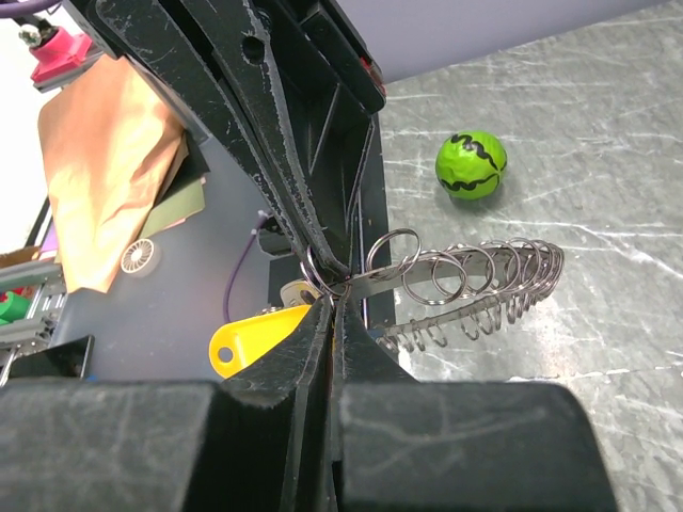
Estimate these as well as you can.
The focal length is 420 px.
To shift the view from the black squiggle at x=471, y=144 toward the dangling yellow key at x=242, y=341, should the camera pan left or right? -> Left.
Adding atmospheric haze in post, where far objects fade toward gray, which of the black squiggle at x=471, y=144 or the dangling yellow key at x=242, y=341 would fade more toward gray? -> The black squiggle.
Which side should I shove the black squiggle at x=471, y=144 from, right or left, so it slides out of the frame across the closer side edge? -> Left.
